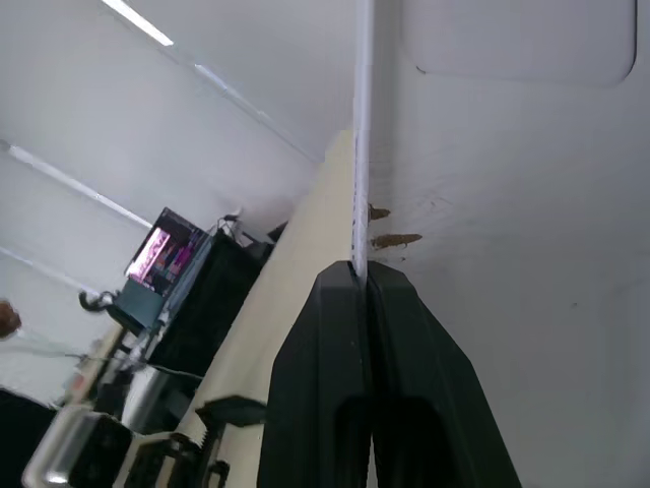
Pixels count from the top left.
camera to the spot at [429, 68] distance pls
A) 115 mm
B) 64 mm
A
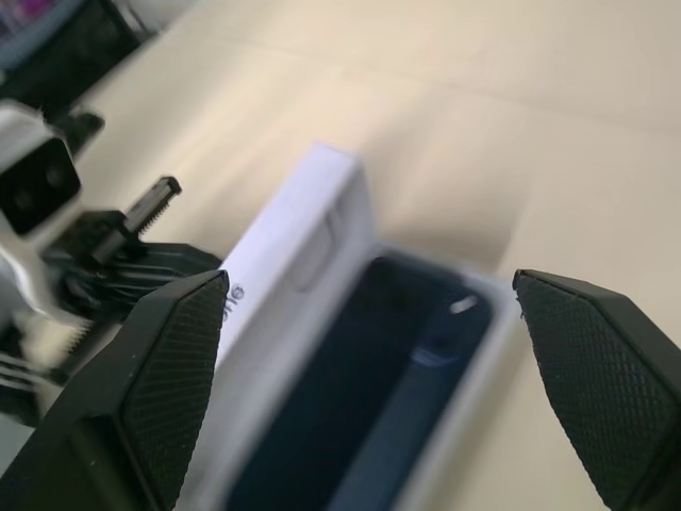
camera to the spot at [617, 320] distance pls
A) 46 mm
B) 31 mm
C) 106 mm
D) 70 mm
D
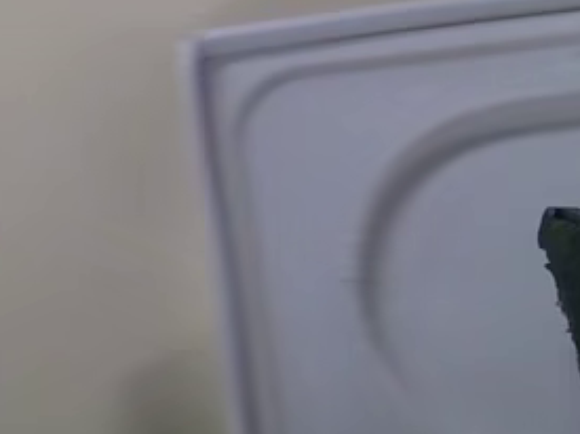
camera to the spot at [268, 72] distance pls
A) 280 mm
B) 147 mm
B
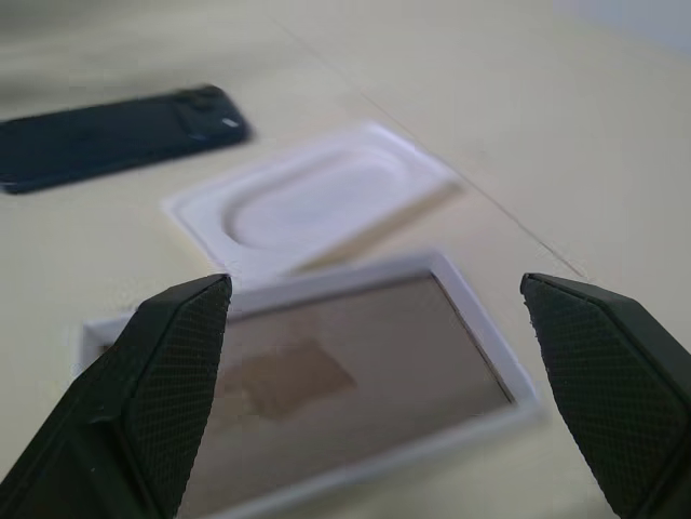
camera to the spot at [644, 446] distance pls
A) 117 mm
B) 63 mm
B
